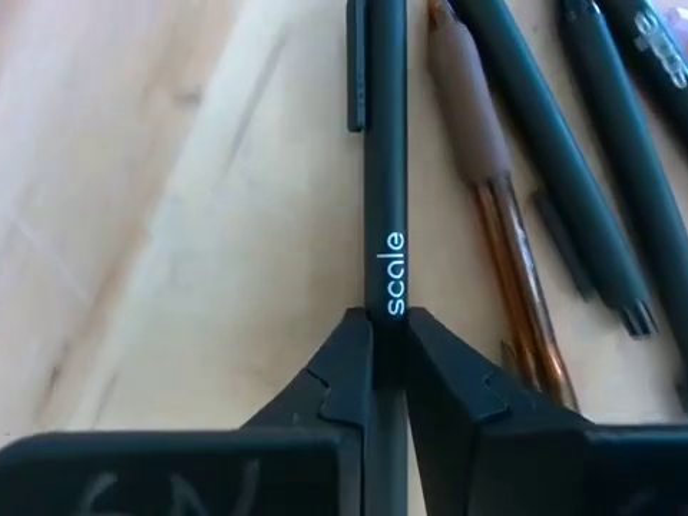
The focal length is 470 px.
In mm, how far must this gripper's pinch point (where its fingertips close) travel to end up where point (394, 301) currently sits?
22

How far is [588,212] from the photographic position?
3.65 inches

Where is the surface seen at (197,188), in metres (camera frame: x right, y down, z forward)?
(-0.029, -0.014, 0.093)

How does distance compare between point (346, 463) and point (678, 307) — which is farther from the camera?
point (678, 307)

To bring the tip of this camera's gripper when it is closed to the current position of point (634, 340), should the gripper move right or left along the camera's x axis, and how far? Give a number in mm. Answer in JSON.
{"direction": "right", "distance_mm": 51}

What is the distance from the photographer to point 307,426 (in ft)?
0.19

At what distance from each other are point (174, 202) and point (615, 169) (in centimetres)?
9.1

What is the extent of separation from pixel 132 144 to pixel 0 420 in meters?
0.06

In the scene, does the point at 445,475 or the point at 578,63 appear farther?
the point at 578,63

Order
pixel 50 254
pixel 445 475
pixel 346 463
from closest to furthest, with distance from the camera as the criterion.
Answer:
1. pixel 346 463
2. pixel 445 475
3. pixel 50 254

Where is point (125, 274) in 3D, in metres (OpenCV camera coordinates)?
(-0.043, 0.003, 0.093)

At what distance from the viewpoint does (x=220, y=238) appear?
0.09m

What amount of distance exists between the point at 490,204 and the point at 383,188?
0.02m

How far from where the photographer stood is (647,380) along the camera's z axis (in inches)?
4.02

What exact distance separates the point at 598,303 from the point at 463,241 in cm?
3.3

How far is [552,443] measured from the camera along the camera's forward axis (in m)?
0.04

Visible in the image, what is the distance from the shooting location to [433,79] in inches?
3.72

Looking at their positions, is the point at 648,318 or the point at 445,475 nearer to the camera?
the point at 445,475

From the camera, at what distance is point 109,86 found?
0.301 feet

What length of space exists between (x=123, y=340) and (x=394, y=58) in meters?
0.08

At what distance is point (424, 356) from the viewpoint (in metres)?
0.08

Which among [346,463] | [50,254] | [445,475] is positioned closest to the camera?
[346,463]

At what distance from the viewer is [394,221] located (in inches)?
3.47

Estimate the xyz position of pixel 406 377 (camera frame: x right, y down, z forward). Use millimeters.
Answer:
(12, 24, 93)

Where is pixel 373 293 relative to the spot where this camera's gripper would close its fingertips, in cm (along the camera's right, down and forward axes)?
(-0.7, -1.1, -1.9)

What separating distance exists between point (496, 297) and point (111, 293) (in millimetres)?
78
